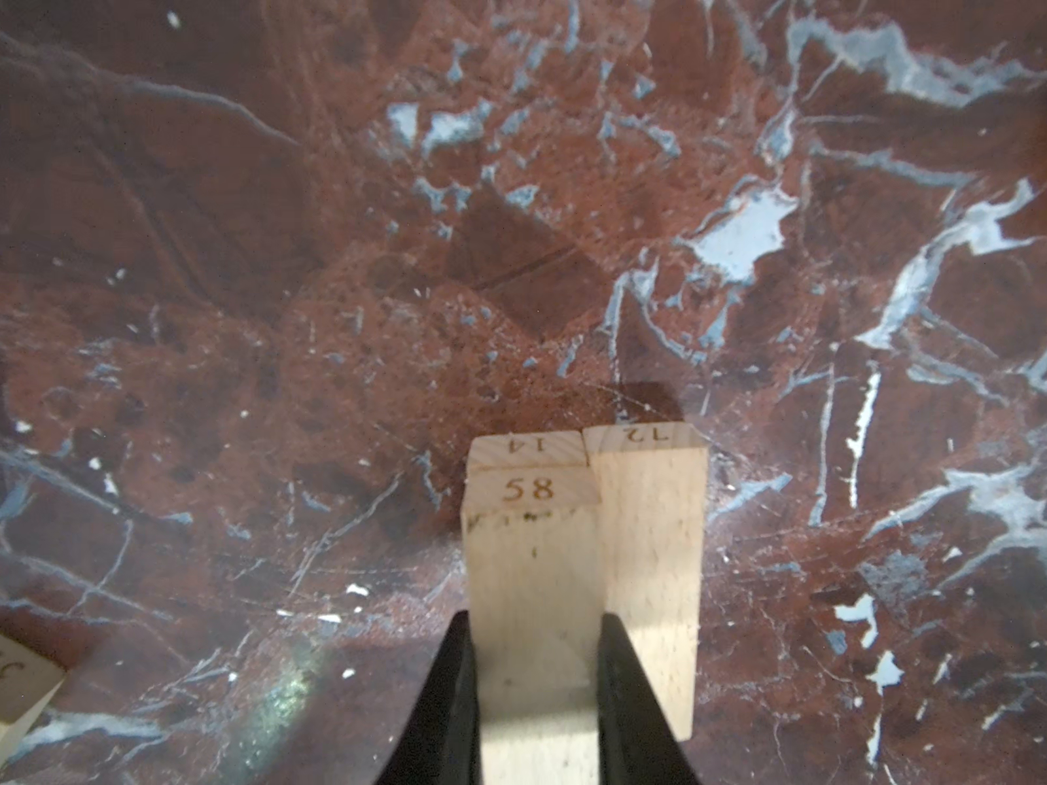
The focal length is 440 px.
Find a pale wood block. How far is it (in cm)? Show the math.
Position in the image: (529, 511)
Opposite edges: (470, 628), (600, 623)
Span in the image = sqrt((600 - 470)^2 + (628 - 623)^2) = 130 px
Actual span: about 2.4 cm
Distance = focal length * actual span / span in the image = 440 * 2.4 / 130 = 8.1 cm
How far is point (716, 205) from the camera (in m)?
0.091
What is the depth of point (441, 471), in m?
0.105
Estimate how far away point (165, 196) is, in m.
0.087
